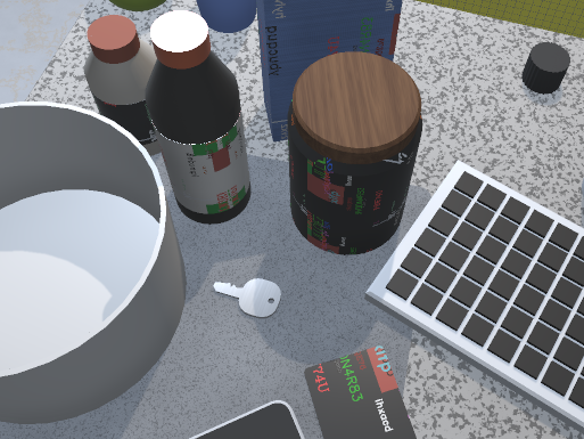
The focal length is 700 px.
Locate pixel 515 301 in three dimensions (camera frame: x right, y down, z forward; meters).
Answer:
(0.147, 0.054, 0.451)

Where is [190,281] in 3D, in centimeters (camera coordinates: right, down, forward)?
(-6.7, 4.1, 48.2)

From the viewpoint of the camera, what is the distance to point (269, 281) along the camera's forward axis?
0.477 metres

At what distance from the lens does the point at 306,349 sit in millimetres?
456

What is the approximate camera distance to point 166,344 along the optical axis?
456 millimetres

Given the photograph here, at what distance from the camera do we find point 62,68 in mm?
576

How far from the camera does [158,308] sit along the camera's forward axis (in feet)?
1.362

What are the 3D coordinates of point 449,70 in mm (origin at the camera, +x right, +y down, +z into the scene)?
(131, -125, 572)

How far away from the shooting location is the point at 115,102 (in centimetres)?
47.7

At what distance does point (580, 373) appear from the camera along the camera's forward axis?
429mm

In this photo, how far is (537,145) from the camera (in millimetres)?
533

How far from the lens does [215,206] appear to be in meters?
0.483
